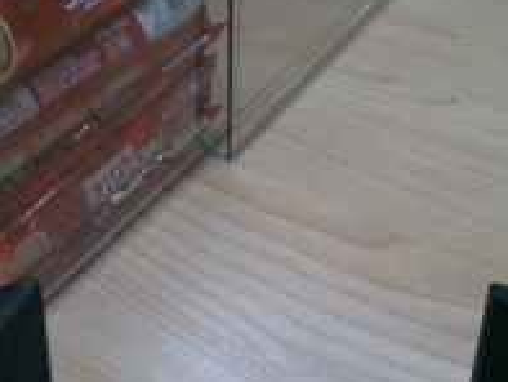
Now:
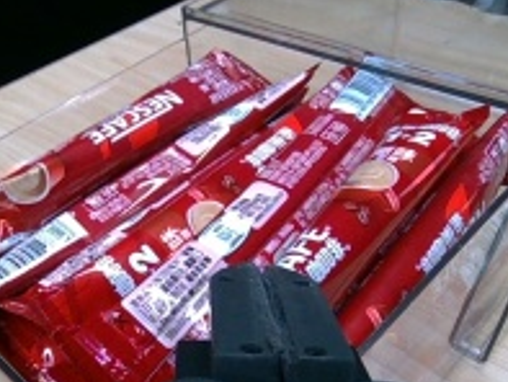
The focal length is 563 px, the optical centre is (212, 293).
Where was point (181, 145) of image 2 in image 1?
out of view
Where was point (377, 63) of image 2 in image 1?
out of view
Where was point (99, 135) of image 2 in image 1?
out of view
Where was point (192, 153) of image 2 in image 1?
out of view
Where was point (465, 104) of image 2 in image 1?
out of view
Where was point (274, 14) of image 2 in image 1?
out of view
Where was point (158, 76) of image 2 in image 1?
out of view
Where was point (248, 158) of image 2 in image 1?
out of view
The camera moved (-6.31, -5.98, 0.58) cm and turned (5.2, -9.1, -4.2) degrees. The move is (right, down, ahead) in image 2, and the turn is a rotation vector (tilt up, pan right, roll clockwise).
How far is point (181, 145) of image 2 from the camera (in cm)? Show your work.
Same point in image 1: out of view, so can't triangulate
Depth by eye: about 18.3 cm
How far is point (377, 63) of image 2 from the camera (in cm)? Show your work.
Same point in image 1: out of view, so can't triangulate
Depth by eye: about 18.6 cm
